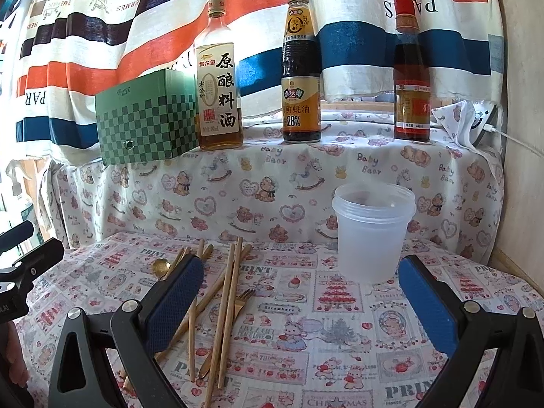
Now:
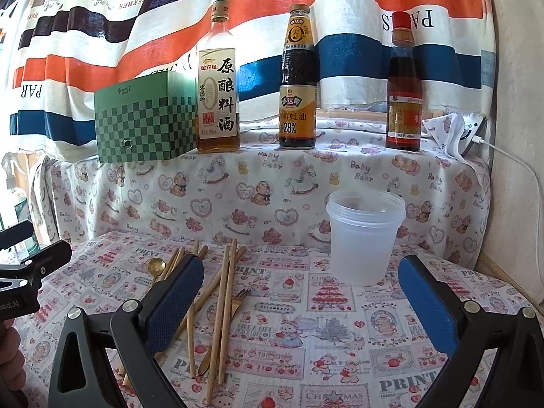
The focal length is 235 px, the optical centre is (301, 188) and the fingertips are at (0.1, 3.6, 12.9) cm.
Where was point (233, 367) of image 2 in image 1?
[233, 371]
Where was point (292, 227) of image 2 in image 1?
[299, 224]
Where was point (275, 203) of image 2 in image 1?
[280, 199]
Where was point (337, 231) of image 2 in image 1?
[344, 228]
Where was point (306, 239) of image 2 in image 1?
[313, 236]
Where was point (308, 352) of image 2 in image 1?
[312, 356]
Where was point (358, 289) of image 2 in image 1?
[366, 288]
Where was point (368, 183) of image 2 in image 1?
[376, 176]
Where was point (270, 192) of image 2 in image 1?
[275, 189]
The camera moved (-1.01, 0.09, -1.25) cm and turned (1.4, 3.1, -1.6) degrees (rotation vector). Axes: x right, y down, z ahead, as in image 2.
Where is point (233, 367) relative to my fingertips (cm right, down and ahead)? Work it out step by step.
In image 1: (233, 371)
Lens distortion: too large to triangulate
Depth by eye ≈ 15.2 cm
Right of the camera ≈ -5.9 cm
Down from the camera ≈ 15.4 cm
From the fingertips = (right, down, depth) − fingertips = (-5.9, 15.4, 15.2) − (0.1, 3.6, 12.9) = (-6.0, 11.8, 2.3) cm
Is that point where the fingertips would close? no
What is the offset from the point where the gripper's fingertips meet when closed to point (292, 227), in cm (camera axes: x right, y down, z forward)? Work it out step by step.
In image 1: (299, 224)
Lens distortion: small
Corrected for the turn = (299, 224) rotated by (-1.4, -3.1, 1.6) degrees = (285, 230)
Disparity in x = 285 − 292 = -7 px, too small to triangulate
Depth by eye ≈ 35.7 cm
Right of the camera = (x − centre x) × depth ÷ focal length = (292 − 301) × 35.7 ÷ 235 = -1.4 cm
Down from the camera = (y − centre y) × depth ÷ focal length = (227 − 188) × 35.7 ÷ 235 = 5.9 cm
From the fingertips = (right, down, depth) − fingertips = (-1.4, 5.9, 35.7) − (0.1, 3.6, 12.9) = (-1.5, 2.3, 22.8) cm
Is that point where the fingertips would close? no
